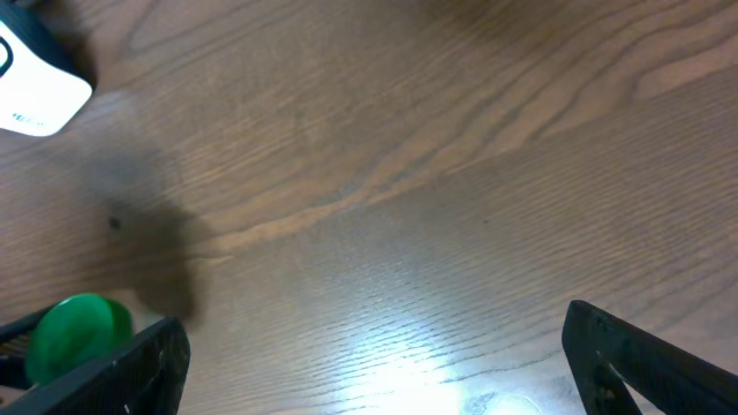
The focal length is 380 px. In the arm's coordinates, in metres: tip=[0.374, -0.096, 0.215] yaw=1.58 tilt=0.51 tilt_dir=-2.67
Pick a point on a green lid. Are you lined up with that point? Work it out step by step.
Green lid: pixel (85, 326)
Spot straight below the gripper: (431, 254)
Offset right in the picture: about -0.244 m
Offset up in the picture: about -0.052 m
Picture right, in the arm's axes = (cos(yaw), sin(yaw)) = (cos(1.58), sin(1.58)) = (-0.009, 1.000)
Picture up, in the arm's axes = (-sin(yaw), cos(yaw)) = (-1.000, -0.009)
Move = offset right * picture right + offset up * picture up = -0.244 * (-0.009, 1.000) + (-0.052) * (-1.000, -0.009) = (0.054, -0.244) m
Target = tip + move = (0.374, -0.096) + (0.054, -0.244) = (0.428, -0.340) m
Length of the move = sqrt(0.054^2 + (-0.244)^2) = 0.250 m
Lined up (within 0.02 m)? 0.250 >= 0.02, so no
